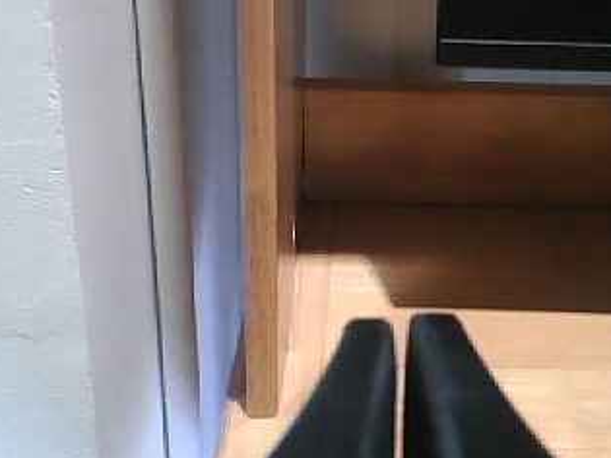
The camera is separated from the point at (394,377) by 10.2 cm.
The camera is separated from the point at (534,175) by 63.0 cm.
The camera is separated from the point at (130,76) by 47.4 cm.
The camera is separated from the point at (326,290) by 55.4 cm.
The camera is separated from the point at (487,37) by 41.8 cm.
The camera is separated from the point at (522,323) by 52.2 cm.
